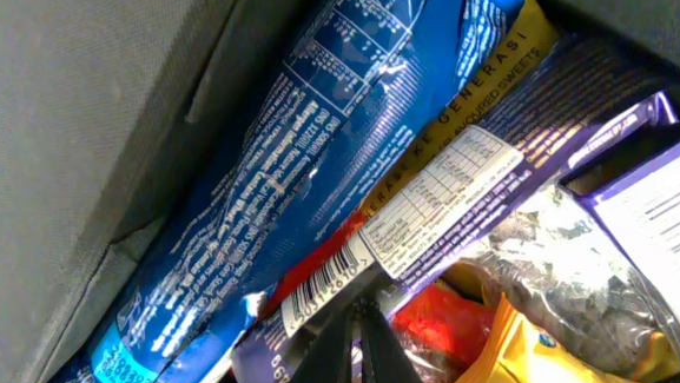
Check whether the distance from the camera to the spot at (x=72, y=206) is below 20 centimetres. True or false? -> True
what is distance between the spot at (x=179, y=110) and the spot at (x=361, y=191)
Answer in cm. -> 4.6 centimetres
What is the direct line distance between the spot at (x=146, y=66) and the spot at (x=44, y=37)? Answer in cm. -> 4.3 centimetres
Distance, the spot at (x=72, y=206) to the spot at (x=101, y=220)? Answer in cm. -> 1.2 centimetres
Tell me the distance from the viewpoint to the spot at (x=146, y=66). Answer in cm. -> 8.2 centimetres
